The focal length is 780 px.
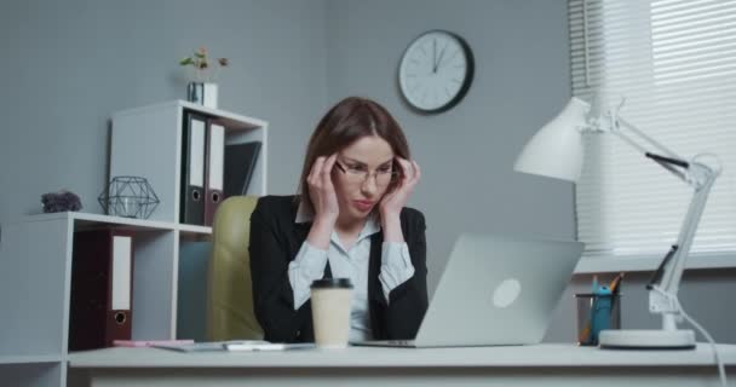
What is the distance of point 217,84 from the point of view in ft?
10.3

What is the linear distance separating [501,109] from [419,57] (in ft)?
1.62

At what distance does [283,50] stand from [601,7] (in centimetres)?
143

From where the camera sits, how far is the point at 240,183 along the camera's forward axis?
2891mm

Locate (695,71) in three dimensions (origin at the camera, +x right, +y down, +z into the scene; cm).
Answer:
(123, -46, 293)

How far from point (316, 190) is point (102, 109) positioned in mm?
1332

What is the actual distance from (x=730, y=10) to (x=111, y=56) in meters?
2.27

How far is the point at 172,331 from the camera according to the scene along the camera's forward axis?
99.3 inches

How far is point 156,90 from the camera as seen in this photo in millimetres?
2932

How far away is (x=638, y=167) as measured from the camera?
3.02 m

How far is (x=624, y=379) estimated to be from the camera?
0.92 metres

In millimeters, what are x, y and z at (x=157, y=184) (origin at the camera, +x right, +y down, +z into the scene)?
(-702, -30, 2605)

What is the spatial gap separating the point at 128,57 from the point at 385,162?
1.49 meters

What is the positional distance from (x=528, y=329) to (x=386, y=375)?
0.37m

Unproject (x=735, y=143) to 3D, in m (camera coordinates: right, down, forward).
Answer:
(1.33, -0.18, 2.82)

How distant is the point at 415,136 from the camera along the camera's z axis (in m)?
3.56

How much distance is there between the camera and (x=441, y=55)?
11.5ft

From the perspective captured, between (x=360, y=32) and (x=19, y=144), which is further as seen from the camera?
(x=360, y=32)

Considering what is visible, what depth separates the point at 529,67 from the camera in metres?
3.30

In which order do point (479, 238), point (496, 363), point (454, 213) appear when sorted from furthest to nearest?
point (454, 213)
point (479, 238)
point (496, 363)

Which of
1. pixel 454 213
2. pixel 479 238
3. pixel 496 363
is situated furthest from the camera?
pixel 454 213

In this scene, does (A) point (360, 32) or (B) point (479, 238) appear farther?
(A) point (360, 32)

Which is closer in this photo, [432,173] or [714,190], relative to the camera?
[714,190]
